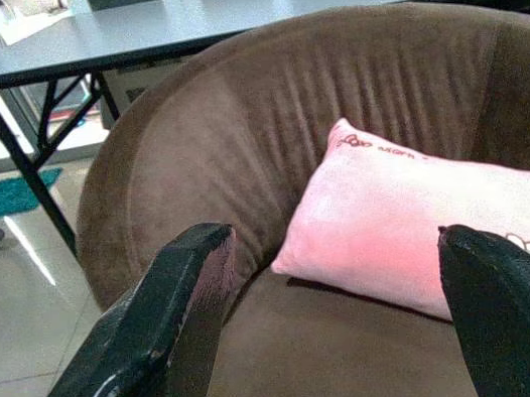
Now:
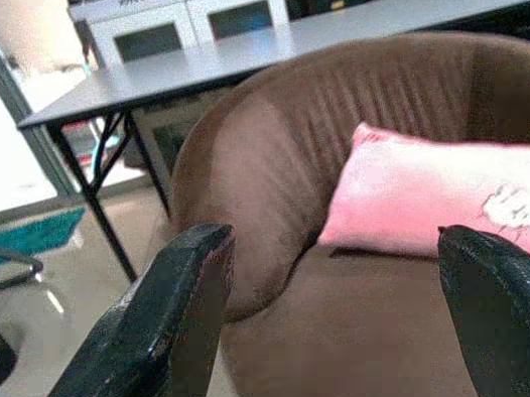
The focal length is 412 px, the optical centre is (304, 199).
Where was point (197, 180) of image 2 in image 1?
[112, 187]
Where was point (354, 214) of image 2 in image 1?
[316, 241]
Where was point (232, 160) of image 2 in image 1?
[163, 161]
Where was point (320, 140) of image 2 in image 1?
[288, 136]
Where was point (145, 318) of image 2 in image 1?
on the gripper
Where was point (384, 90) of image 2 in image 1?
[375, 76]
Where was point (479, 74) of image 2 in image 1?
[499, 65]
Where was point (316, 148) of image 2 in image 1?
[282, 146]
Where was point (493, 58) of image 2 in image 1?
[521, 46]
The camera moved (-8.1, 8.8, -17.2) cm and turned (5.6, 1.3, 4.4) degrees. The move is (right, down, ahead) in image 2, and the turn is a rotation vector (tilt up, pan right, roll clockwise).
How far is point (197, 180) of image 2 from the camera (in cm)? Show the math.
Same point in image 1: (112, 187)
Lens distortion: small
Corrected for the turn = (112, 187) rotated by (-5.6, -1.3, -4.4) degrees = (101, 243)
Disparity in x = 101 - 197 = -96 px
Pixels from centre = 101 - 304 = -203 px
Depth = (focal length * move right - pixels from centre * move ahead) / disparity = (412 * (-8.1) - (-203) * (-17.2)) / (-96) = (-3337.2 - 3491.6) / (-96) = -6828.8 / (-96) = 71.1 cm
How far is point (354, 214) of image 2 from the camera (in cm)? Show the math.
Same point in image 1: (316, 241)
Lens distortion: small
Corrected for the turn = (316, 241) rotated by (-5.6, -1.3, -4.4) degrees = (312, 281)
Disparity in y = 281 - 214 = 67 px
Pixels from centre = 281 - 199 = 82 px
Depth = (focal length * move down - pixels from centre * move ahead) / disparity = (412 * 8.8 - 82 * (-17.2)) / 67 = (3625.6 - (-1410.4)) / 67 = 5036 / 67 = 75.2 cm
